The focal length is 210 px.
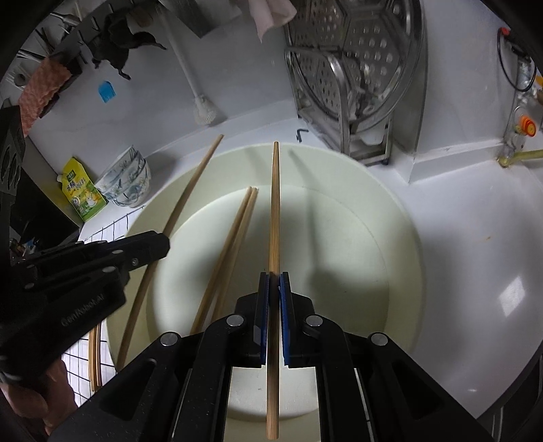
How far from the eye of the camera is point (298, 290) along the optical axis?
0.589 ft

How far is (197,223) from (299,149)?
0.153 meters

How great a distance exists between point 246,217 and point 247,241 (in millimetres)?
31

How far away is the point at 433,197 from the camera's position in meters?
0.217

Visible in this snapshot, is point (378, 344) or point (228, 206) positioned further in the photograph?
point (228, 206)

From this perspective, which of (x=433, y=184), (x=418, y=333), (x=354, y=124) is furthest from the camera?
(x=433, y=184)

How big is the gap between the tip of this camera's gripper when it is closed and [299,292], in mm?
57

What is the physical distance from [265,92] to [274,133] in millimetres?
94

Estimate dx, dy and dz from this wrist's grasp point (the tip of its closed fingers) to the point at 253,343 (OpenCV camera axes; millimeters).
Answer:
(-8, 4, -61)

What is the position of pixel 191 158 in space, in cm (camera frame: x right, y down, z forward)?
(-17.6, -15.9, 40.9)

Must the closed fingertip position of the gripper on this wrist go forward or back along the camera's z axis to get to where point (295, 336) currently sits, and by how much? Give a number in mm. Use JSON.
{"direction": "back", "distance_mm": 57}

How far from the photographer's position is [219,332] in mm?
69

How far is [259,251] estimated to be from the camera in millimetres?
210

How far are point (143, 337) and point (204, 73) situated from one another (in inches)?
17.05

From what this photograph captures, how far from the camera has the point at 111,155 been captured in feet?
1.211

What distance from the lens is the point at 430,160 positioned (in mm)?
208

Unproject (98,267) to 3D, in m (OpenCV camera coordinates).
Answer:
(-0.090, 0.018, 0.079)

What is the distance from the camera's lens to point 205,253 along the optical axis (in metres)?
0.225

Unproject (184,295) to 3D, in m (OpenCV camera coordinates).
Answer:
(-0.095, 0.068, 0.202)

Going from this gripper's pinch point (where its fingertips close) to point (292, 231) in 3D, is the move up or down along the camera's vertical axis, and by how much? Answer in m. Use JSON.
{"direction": "up", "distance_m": 0.037}

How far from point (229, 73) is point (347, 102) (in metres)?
0.260

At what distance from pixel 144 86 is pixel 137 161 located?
0.520ft

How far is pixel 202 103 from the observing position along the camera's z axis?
0.335m

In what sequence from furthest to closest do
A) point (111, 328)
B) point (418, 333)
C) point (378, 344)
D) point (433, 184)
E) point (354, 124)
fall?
point (433, 184) > point (354, 124) > point (111, 328) > point (418, 333) > point (378, 344)

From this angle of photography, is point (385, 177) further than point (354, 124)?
Yes

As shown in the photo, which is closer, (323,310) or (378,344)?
(378,344)

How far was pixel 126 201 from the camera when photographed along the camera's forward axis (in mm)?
330
